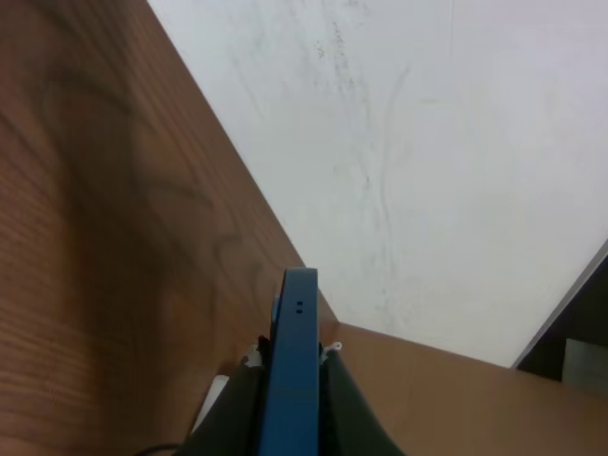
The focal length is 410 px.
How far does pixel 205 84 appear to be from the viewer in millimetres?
362

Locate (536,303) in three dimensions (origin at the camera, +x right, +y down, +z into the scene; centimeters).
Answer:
(29.1, 9.5, 51.7)

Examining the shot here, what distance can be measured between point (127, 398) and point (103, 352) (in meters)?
0.062

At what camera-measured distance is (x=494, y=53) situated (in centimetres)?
24.5

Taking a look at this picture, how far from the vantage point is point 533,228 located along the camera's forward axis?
0.383m

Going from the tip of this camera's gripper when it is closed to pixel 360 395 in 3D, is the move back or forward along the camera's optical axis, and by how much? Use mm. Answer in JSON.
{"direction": "back", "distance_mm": 23}

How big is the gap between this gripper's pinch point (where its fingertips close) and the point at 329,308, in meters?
0.780

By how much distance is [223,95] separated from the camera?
36.8cm

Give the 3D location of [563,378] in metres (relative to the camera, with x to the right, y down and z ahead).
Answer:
(0.499, 0.289, 0.793)

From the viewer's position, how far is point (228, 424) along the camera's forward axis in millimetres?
62

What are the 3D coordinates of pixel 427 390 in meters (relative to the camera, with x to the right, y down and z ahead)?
(0.245, 0.323, 0.817)

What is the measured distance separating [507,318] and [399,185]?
32.6cm

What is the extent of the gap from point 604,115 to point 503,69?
0.070 metres

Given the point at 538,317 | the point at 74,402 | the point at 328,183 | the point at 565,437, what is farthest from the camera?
the point at 565,437

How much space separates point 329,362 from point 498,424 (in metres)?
0.831

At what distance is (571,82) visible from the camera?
0.800 feet

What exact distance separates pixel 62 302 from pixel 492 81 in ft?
1.059

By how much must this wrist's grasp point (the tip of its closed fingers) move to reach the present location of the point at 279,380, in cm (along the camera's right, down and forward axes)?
(-0.2, -0.7, -2.2)

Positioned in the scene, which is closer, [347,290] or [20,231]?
[20,231]

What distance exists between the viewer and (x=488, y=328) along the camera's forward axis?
2.143 feet

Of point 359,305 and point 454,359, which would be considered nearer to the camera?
point 359,305

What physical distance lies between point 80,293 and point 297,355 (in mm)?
270

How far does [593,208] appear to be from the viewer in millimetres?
331

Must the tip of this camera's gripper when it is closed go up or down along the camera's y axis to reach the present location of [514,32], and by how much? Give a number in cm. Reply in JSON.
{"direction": "up", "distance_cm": 14.3}

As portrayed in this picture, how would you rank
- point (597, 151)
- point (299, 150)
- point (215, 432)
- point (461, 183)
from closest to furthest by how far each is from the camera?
1. point (215, 432)
2. point (597, 151)
3. point (461, 183)
4. point (299, 150)

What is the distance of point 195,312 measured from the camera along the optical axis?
1.413 feet

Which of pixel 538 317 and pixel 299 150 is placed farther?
pixel 538 317
